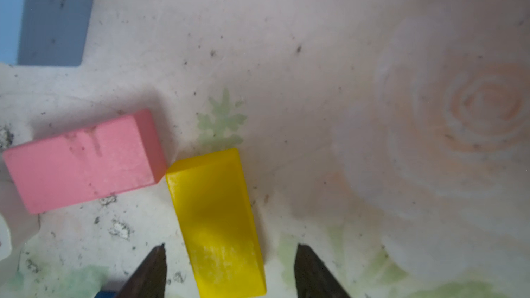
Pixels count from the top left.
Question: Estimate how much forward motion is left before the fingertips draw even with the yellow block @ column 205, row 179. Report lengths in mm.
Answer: 13 mm.

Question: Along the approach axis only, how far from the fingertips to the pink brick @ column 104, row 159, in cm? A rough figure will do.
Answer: 2 cm.

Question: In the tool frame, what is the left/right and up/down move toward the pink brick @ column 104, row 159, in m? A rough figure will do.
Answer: 0.05 m left; 0.03 m up.

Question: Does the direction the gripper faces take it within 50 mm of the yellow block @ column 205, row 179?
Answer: Yes.

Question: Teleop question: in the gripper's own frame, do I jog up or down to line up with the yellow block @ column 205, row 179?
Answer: Up.

